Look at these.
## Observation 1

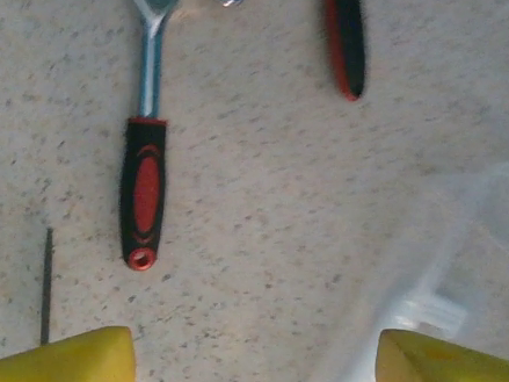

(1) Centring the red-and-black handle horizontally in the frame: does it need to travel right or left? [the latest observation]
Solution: right
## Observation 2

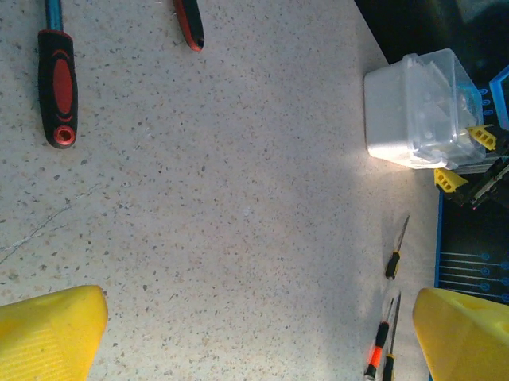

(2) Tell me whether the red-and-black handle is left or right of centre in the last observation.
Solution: left
